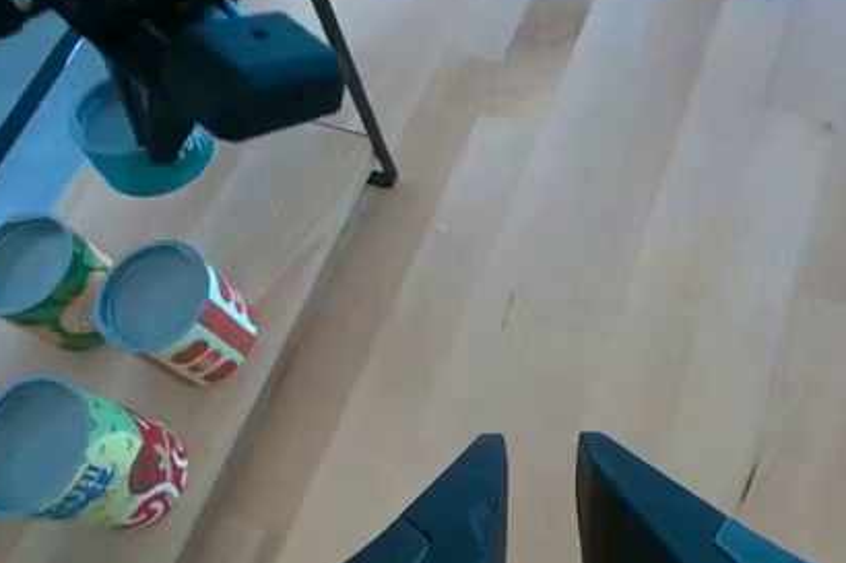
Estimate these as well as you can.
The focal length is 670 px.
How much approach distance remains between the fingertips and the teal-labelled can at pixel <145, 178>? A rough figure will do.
27 cm
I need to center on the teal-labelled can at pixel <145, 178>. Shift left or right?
left
